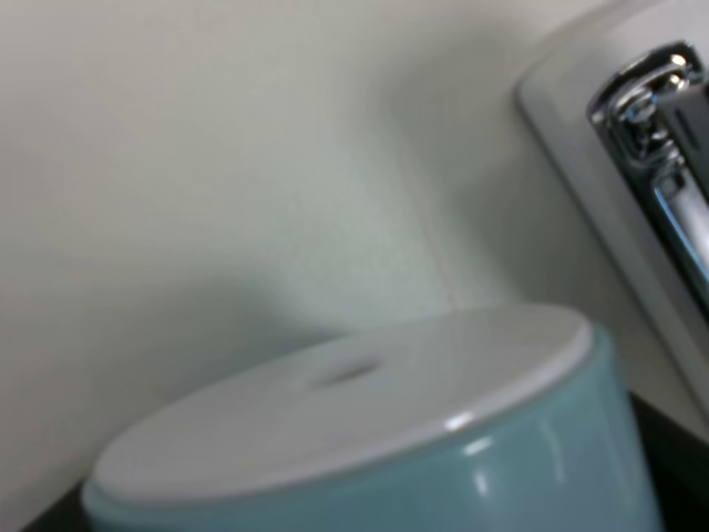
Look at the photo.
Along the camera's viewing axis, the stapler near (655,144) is 14.1 centimetres out.
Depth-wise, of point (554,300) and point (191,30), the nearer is point (191,30).
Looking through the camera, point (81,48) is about 11.9 centimetres away.
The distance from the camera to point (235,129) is 12.6 centimetres.
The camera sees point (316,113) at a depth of 13.0 centimetres.
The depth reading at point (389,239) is 13.5 centimetres.
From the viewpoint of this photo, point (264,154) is 12.8 centimetres away.
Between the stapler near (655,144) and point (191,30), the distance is 9.6 centimetres.
